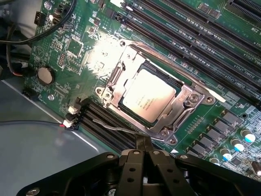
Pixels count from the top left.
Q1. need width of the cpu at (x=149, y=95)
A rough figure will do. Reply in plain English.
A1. For the cpu at (x=149, y=95), the width is 4 cm.

